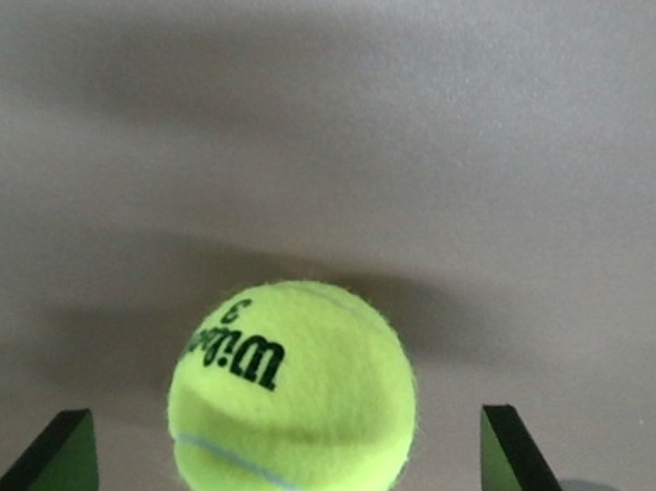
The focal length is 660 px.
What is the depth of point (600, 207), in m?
0.208
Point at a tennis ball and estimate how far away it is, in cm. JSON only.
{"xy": [292, 386], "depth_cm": 15.5}
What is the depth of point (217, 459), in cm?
15.8
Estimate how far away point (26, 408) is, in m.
0.214
